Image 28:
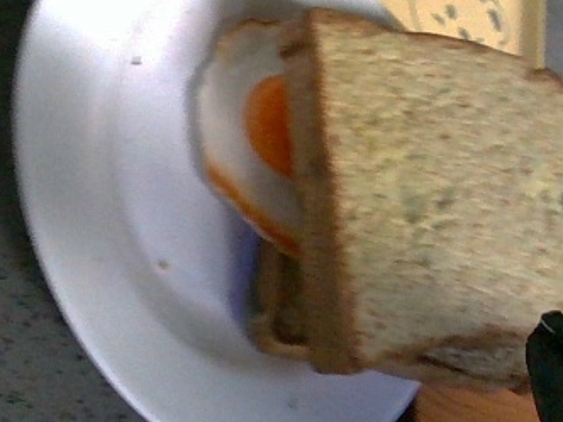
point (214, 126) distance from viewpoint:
9.5 in
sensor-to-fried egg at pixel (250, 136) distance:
9.5 in
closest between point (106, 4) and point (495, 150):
point (106, 4)
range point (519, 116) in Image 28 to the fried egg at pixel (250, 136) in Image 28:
4.2 in
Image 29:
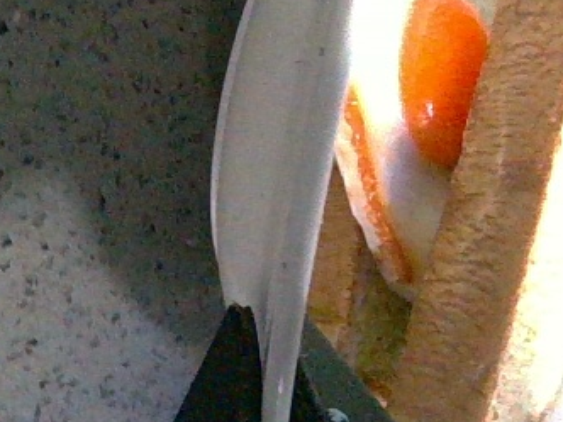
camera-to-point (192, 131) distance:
5.9 in
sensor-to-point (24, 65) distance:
4.3 in
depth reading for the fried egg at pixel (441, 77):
5.7 in
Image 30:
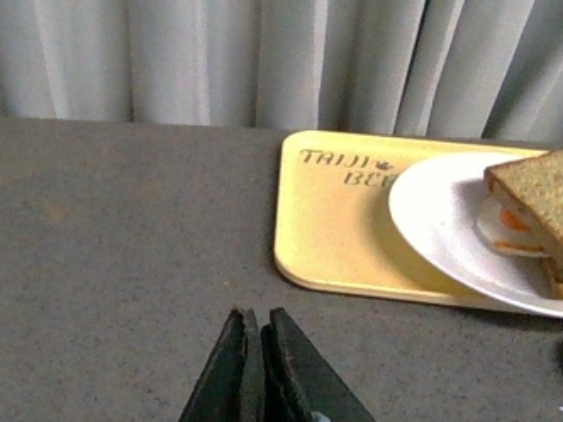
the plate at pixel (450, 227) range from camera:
22.0 in
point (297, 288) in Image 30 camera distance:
19.5 in
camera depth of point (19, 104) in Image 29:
4.3 in
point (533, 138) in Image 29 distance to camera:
5.1 in
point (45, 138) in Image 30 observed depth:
26.3 in
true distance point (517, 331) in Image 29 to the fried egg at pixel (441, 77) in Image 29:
2.1 in
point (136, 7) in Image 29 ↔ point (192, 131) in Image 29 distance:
1.2 in
